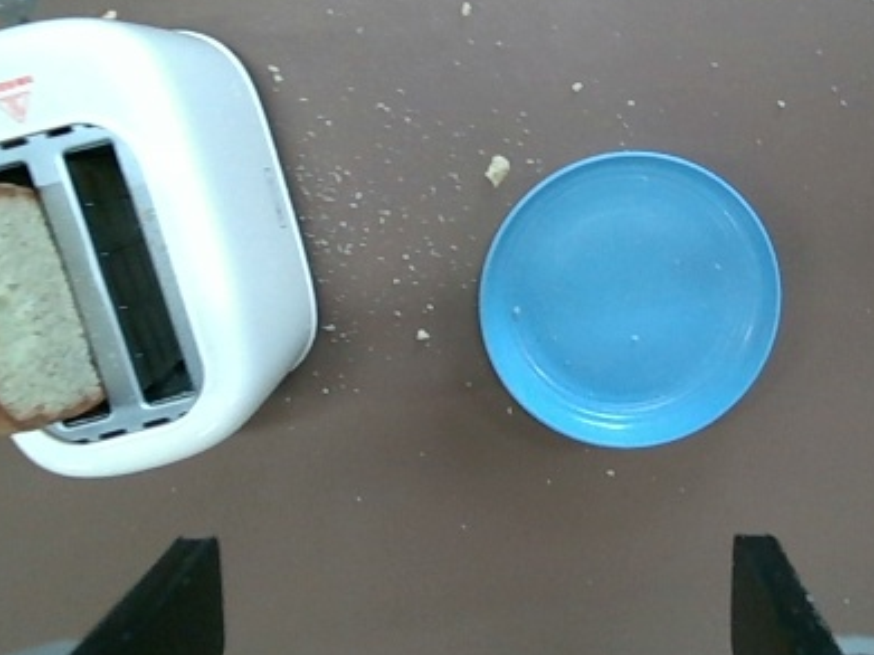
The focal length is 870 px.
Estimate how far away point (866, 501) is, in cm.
61.8
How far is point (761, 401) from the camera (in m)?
0.604
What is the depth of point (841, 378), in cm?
60.4
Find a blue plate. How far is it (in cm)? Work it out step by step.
Position in the image: (629, 296)
Endpoints: (481, 299), (779, 299)
Apparent span = 779 - 481 = 298 px
True span ~ 19.6 cm
Depth = focal length * true span / apparent span = 870 * 19.6 / 298 = 57.2 cm
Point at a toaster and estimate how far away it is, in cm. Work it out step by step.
Position in the image: (133, 126)
Endpoints: (48, 22), (184, 457)
Apparent span = sqrt((184 - 48)**2 + (457 - 22)**2) = 456 px
True span ~ 21.5 cm
Depth = focal length * true span / apparent span = 870 * 21.5 / 456 = 41.0 cm
